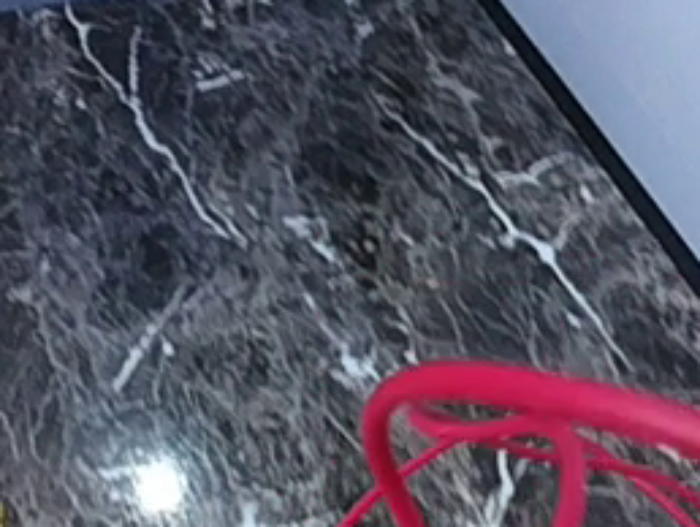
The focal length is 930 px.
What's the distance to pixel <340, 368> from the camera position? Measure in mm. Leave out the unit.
553

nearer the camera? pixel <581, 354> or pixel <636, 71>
pixel <581, 354>

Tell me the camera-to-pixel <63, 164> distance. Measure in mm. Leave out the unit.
625

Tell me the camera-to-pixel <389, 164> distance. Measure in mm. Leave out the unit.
660

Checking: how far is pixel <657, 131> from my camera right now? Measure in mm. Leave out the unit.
658

